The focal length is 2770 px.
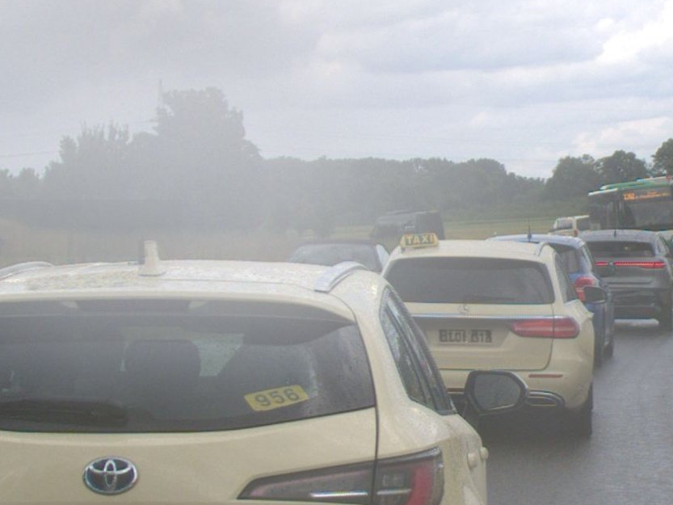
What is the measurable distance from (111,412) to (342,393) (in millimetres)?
1683

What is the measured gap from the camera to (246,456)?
6.44 meters

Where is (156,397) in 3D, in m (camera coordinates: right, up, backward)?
(-0.46, -0.36, -7.03)

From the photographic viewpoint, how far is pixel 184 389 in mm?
7094

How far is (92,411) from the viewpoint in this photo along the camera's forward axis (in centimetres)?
796

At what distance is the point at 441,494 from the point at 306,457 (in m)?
0.38

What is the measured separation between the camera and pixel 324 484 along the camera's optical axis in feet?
21.0

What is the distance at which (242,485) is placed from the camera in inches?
251

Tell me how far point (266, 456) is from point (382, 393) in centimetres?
34

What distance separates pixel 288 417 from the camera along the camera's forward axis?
6.46 meters

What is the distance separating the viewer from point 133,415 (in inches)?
279

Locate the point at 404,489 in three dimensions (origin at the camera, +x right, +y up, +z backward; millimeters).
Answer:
(156, -538, -6334)

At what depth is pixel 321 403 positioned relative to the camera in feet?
21.6

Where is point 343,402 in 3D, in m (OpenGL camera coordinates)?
(0.02, -0.35, -6.48)

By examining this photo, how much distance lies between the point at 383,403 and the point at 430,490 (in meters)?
0.24

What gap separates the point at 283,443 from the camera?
635 centimetres

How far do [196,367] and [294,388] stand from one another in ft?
0.89
